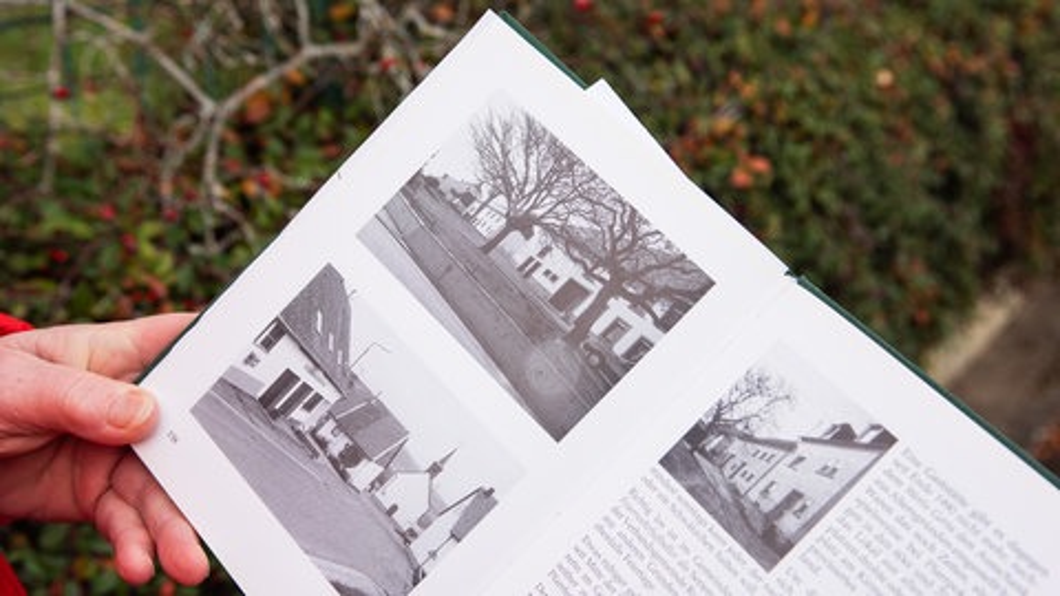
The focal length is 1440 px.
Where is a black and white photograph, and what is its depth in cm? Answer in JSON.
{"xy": [535, 265], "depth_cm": 56.1}
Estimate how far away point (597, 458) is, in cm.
53.9
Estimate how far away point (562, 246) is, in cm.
56.0
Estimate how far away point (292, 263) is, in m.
0.585
